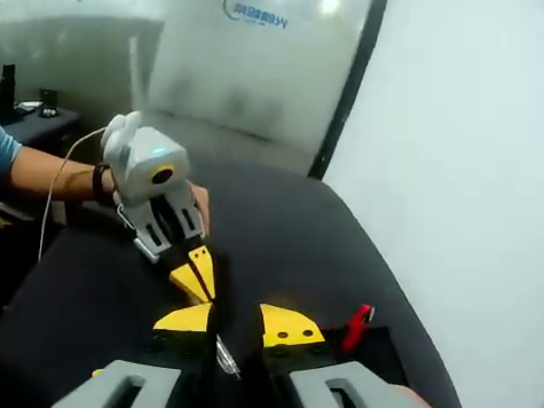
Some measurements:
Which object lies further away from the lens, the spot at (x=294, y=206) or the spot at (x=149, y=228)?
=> the spot at (x=294, y=206)
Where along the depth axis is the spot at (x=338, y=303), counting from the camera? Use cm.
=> 39.3 centimeters
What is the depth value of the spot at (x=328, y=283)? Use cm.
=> 43.3 centimeters
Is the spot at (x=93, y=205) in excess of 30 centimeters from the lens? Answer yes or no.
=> yes
